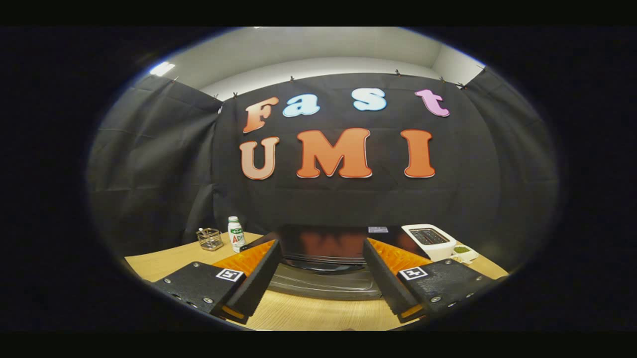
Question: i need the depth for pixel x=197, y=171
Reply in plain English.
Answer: Looking through the camera, pixel x=197, y=171 is about 882 mm away.

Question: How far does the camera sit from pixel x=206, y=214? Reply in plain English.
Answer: From the lens, pixel x=206, y=214 is about 902 mm away.

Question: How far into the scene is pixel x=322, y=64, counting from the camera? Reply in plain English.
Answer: Measured from the camera, pixel x=322, y=64 is 871 mm away.

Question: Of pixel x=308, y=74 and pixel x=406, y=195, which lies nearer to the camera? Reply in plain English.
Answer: Of the two, pixel x=308, y=74 and pixel x=406, y=195, the one nearest the camera is pixel x=406, y=195.

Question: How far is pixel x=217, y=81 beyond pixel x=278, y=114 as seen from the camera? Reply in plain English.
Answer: Taking pixel x=278, y=114 as the reference, pixel x=217, y=81 is farther away by 366 mm.

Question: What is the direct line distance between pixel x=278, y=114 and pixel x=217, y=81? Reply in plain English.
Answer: The vector from pixel x=278, y=114 to pixel x=217, y=81 has a length of 1447 mm.

